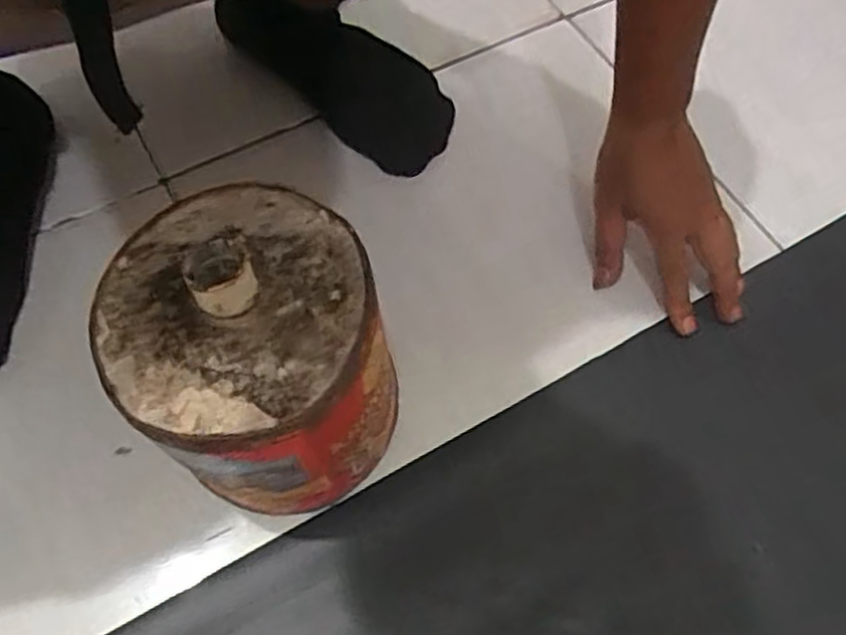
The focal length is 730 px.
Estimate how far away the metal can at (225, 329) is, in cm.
42.9
